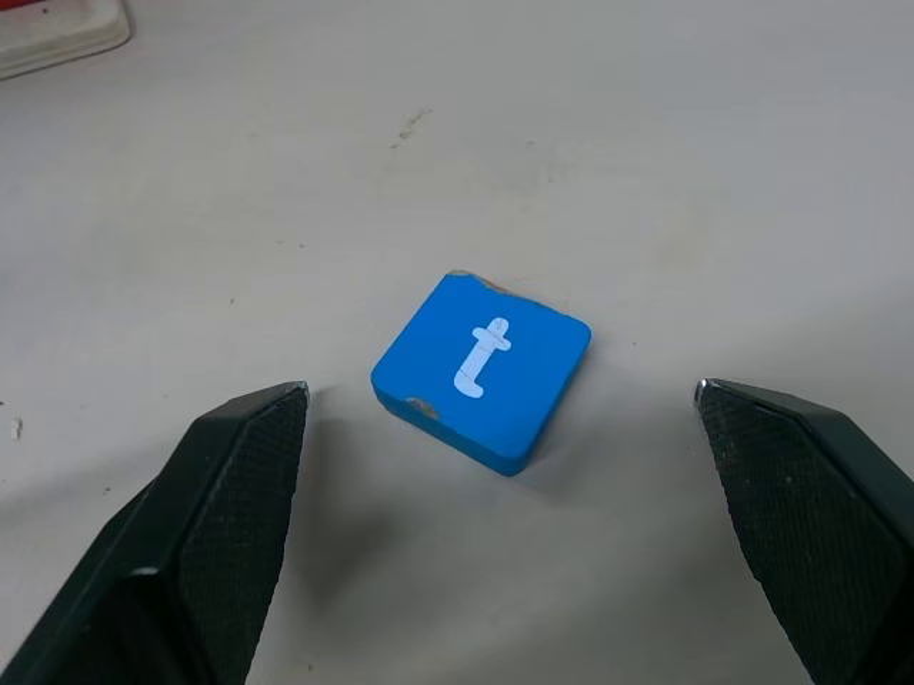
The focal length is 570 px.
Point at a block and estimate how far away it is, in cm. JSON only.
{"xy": [477, 371], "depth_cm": 10.1}
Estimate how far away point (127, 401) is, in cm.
11.5
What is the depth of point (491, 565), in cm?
9.5
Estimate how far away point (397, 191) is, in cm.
14.3
